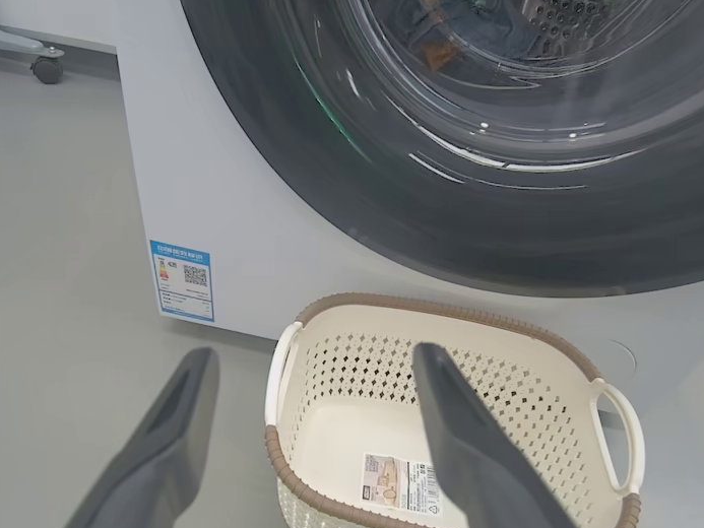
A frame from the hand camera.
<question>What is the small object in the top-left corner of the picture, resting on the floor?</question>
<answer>a caster wheel</answer>
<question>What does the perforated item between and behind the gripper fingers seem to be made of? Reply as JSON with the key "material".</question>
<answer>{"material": "plastic"}</answer>
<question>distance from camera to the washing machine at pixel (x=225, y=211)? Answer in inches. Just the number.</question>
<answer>17.0</answer>
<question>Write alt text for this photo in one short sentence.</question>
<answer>A gripper reaches toward an empty cream laundry basket in front of a white washing machine.</answer>
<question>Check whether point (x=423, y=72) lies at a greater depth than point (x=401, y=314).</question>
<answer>no</answer>
